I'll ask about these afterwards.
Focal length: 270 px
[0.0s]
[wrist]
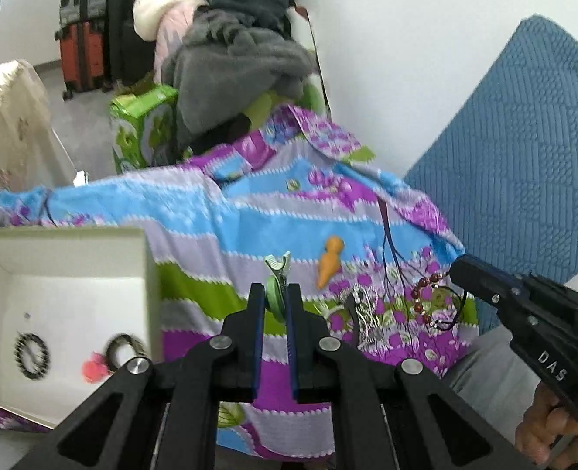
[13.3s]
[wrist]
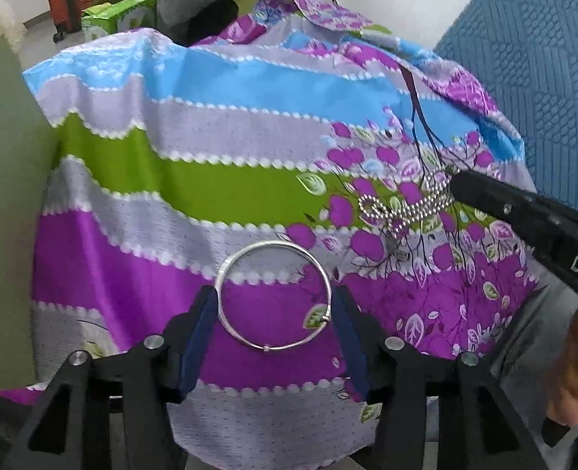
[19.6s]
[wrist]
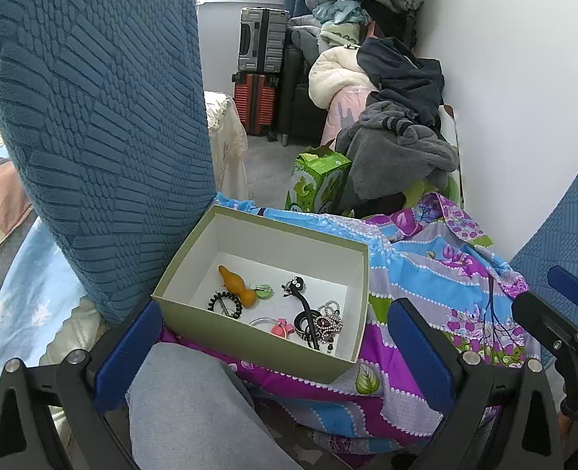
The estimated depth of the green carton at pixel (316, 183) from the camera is 83.8 cm.
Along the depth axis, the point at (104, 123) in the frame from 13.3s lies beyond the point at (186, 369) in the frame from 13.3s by 8.6 cm.
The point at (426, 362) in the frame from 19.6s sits 7.6 cm from the camera.
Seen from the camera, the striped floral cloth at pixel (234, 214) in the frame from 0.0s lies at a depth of 35.0 cm.
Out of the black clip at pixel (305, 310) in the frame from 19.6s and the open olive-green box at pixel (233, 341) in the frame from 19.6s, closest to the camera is the open olive-green box.
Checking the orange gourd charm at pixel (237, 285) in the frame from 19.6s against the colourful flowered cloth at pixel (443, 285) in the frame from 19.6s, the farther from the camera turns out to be the colourful flowered cloth.
